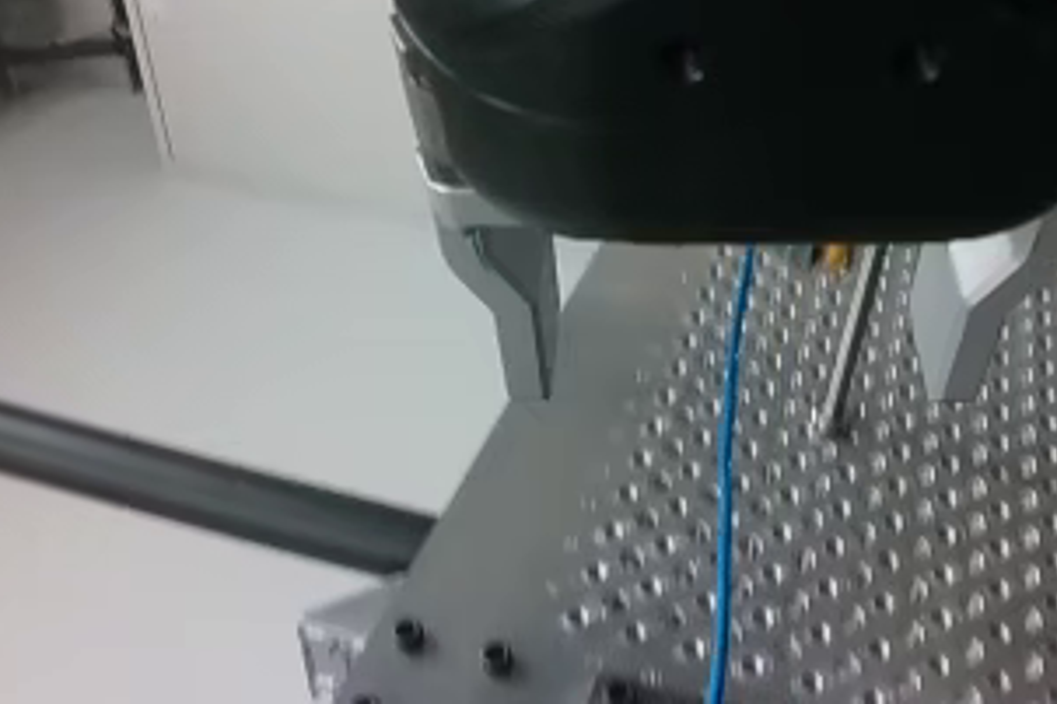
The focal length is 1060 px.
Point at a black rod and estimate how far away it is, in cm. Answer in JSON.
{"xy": [320, 523], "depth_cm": 42.3}
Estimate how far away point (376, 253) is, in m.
1.70
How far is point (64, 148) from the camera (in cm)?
186.8
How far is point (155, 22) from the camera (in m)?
1.66
